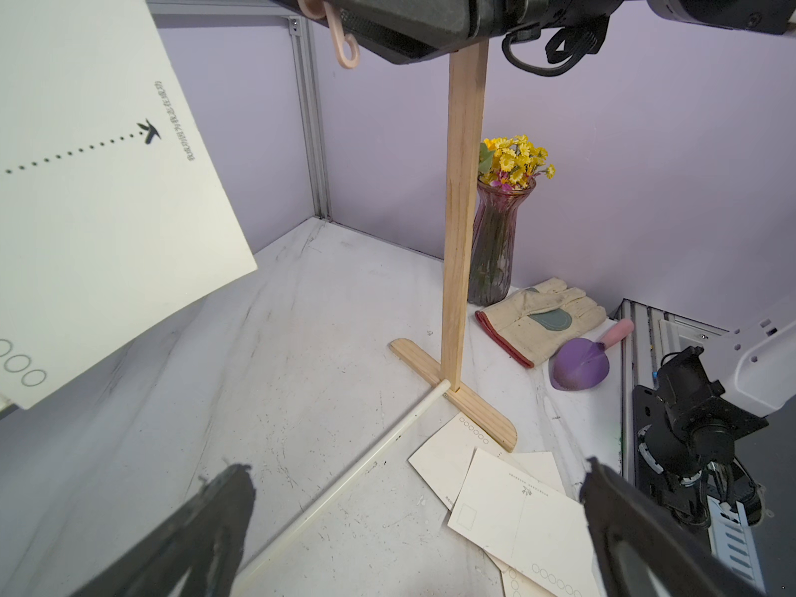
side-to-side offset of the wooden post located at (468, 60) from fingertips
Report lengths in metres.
Right by 0.034 m.
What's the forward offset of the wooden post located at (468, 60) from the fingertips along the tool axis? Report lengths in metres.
0.230 m.
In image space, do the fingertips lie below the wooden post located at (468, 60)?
Yes.
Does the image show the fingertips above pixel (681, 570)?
Yes.
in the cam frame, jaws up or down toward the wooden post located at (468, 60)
Up.
